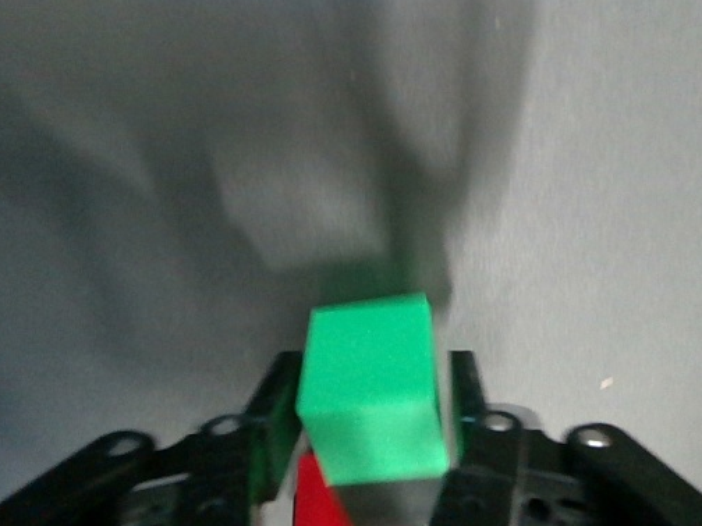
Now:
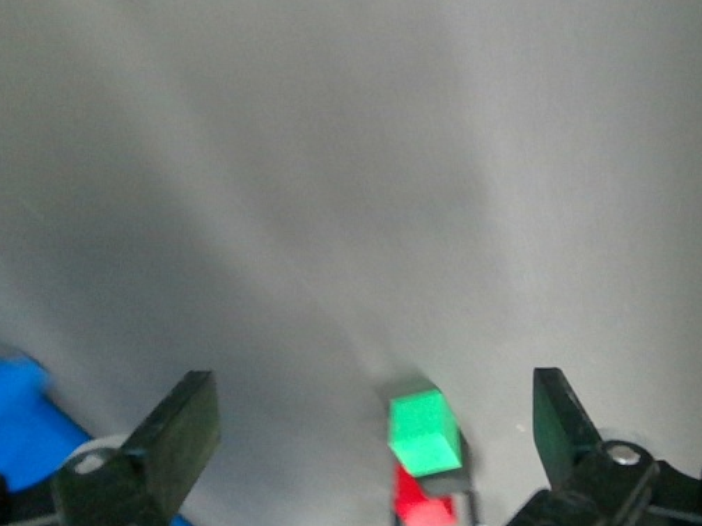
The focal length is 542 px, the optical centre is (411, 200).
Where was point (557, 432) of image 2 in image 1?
on the gripper
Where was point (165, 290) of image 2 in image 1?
out of view
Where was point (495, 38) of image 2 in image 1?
out of view
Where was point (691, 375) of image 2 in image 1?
out of view
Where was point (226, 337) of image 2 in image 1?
out of view
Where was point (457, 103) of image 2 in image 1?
out of view
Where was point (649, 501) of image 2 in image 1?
on the gripper
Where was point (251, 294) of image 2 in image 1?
out of view
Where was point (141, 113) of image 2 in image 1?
out of view
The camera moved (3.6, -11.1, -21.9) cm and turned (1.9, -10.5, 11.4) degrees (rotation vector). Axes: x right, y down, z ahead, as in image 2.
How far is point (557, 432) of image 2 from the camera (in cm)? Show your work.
Match in image 1: it moves with the camera, so can't triangulate
Estimated depth ≈ 12.3 cm
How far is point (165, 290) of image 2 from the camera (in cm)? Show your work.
Match in image 1: out of view, so can't triangulate
Estimated depth ≈ 31.6 cm
